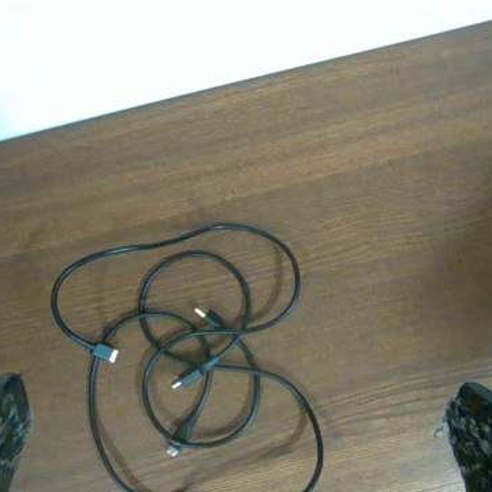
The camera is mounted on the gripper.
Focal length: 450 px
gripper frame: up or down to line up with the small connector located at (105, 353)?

down

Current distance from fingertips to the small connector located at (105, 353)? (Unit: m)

0.41 m

